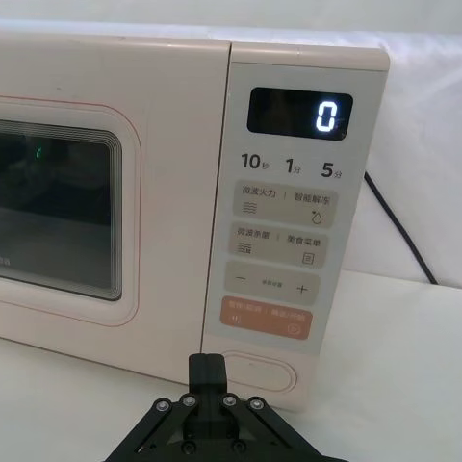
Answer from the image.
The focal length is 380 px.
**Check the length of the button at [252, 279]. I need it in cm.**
5.8cm

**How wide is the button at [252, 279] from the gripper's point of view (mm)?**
21mm

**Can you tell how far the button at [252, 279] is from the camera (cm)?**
24.5cm

